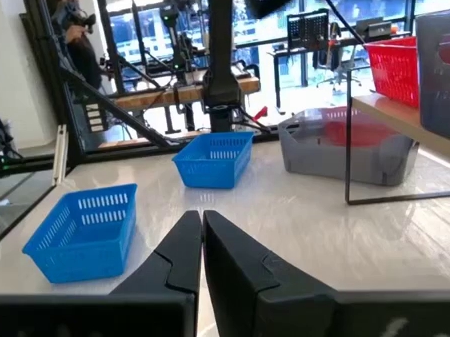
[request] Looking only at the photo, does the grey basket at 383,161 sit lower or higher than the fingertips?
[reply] The grey basket at 383,161 is higher in the photo.
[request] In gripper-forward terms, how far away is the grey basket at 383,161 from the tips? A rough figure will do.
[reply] Close to 34 cm.
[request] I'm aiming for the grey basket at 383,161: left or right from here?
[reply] Pretty sure it's right.
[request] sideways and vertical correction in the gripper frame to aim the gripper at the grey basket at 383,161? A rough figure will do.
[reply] It's 28 cm to the right and 9 cm down.
